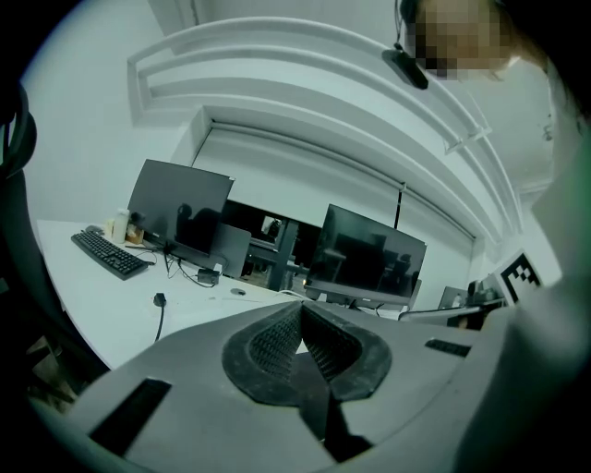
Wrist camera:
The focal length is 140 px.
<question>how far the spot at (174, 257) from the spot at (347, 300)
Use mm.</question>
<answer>939 millimeters.</answer>
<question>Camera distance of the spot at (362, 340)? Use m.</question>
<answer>0.050 meters.</answer>
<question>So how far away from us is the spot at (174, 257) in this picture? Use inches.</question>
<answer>22.6 inches.</answer>
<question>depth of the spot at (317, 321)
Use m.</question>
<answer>0.084 meters.</answer>
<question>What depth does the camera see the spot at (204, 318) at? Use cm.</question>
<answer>30.7 centimeters.</answer>
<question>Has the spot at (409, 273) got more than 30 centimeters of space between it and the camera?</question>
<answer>Yes.</answer>
